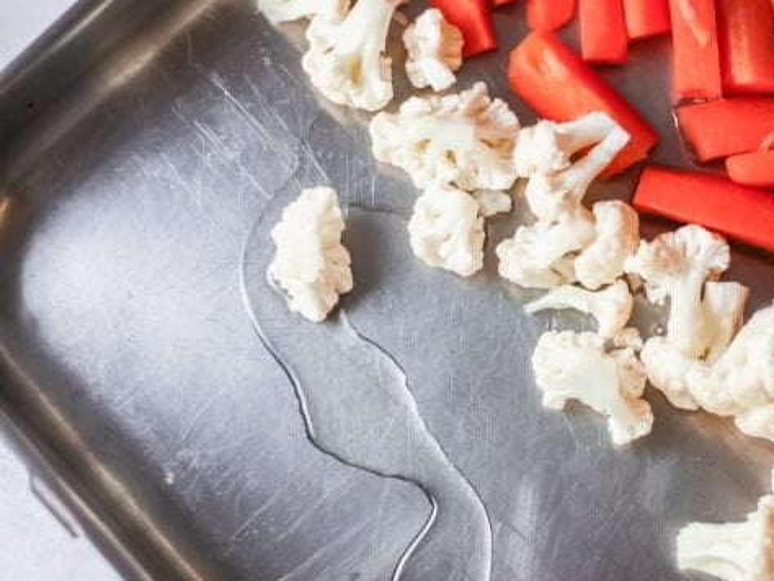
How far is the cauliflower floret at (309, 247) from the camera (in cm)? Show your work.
Endpoints: (303, 190), (323, 322)
True span ~ 3.9 cm
Span in the image = sqrt((323 - 303)**2 + (322 - 190)**2) = 134 px
Focal length ~ 2050 px
Distance from the camera = focal length * true span / span in the image = 2050 * 3.9 / 134 = 59.7 cm
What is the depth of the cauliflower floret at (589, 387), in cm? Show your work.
Endpoints: (532, 353), (653, 417)
True span ~ 3.9 cm
Span in the image = sqrt((653 - 532)**2 + (417 - 353)**2) = 137 px
Distance from the camera = focal length * true span / span in the image = 2050 * 3.9 / 137 = 58.4 cm
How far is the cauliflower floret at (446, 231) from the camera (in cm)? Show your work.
Endpoints: (446, 186), (446, 272)
True span ~ 2.5 cm
Span in the image = 272 - 186 = 86 px
Distance from the camera = focal length * true span / span in the image = 2050 * 2.5 / 86 = 59.6 cm
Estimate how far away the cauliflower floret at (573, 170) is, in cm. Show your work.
Endpoints: (610, 117), (531, 215)
True span ~ 3.7 cm
Span in the image = sqrt((610 - 531)**2 + (215 - 117)**2) = 126 px
Distance from the camera = focal length * true span / span in the image = 2050 * 3.7 / 126 = 60.2 cm
